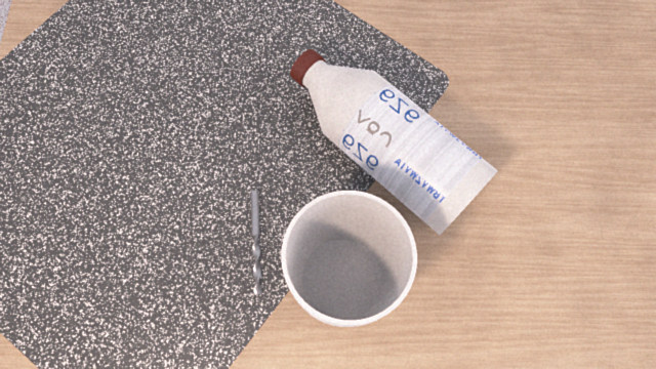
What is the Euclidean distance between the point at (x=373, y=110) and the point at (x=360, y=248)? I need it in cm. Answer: About 11.2 centimeters.
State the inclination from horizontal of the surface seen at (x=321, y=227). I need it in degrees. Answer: About 84 deg.
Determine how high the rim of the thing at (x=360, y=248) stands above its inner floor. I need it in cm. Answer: About 9.5 centimeters.
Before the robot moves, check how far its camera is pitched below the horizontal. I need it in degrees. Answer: About 71 deg.
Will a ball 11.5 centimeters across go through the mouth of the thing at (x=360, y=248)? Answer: No.
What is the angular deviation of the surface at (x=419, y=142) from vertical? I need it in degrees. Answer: About 86 deg.
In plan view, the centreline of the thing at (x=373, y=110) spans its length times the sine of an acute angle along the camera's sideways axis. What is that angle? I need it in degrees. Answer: About 50 deg.
